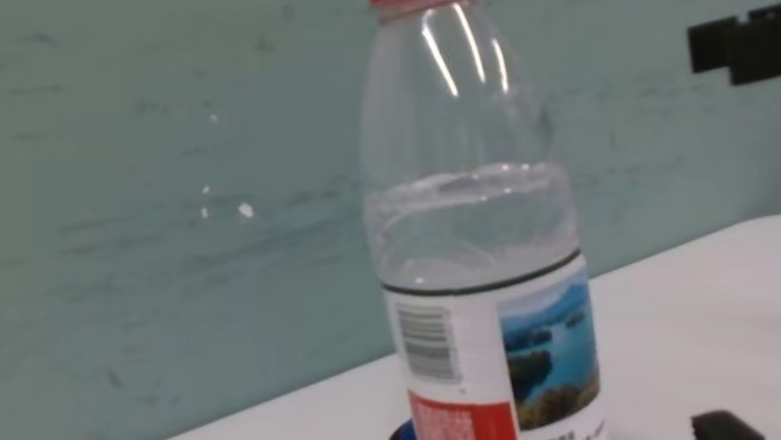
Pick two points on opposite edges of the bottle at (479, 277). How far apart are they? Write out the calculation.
Physical size ≈ 6.0 cm
Edges: (386, 298), (581, 255)
Size in pixels = √((581 − 386)² + (298 − 255)²) = 200 px
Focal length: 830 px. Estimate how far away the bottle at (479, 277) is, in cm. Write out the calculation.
Distance = focal length × physical size / size in pixels = 830 × 6.0 / 200 = 24.9 cm
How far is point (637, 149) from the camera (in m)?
0.652
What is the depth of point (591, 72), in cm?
61.9
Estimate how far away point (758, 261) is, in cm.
61.2
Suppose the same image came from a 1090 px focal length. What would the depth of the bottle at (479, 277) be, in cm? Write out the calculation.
Distance = focal length × physical size / size in pixels = 1090 × 6.0 / 200 = 32.7 cm
